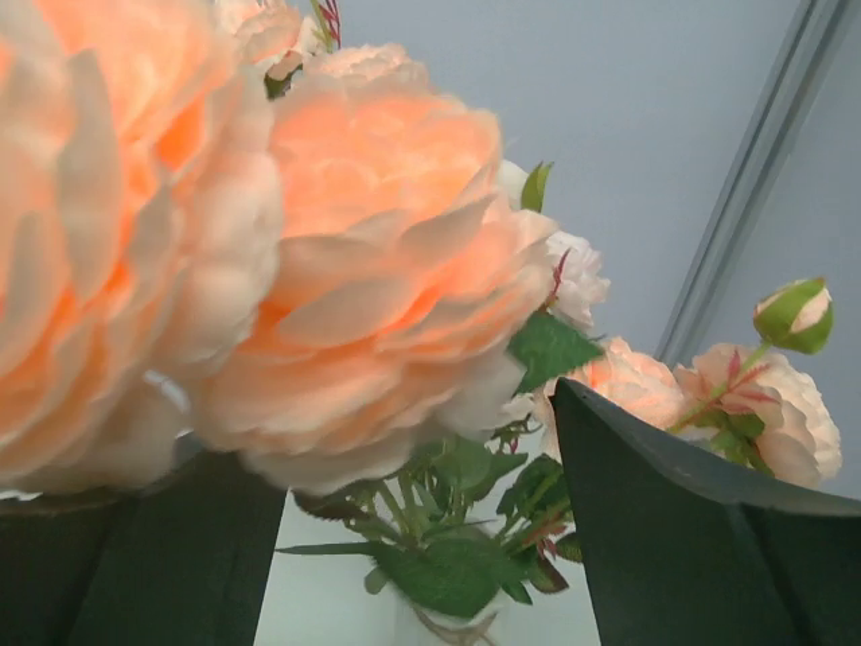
### how far left-right is the vase at (x=420, y=626) relative to the hand
left 0.2 inches

